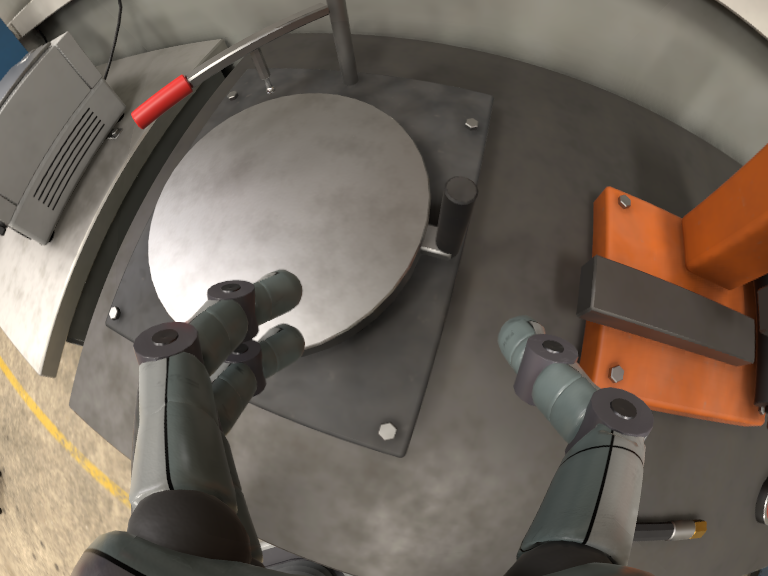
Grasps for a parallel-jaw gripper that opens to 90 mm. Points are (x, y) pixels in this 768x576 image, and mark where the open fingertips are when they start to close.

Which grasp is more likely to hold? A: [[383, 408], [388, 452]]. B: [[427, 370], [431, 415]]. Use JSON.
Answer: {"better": "A", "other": "misses"}

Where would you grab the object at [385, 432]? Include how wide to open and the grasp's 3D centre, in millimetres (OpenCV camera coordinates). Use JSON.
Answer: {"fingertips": [[384, 401], [391, 459]], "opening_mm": 48, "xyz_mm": [3, 113, 254]}

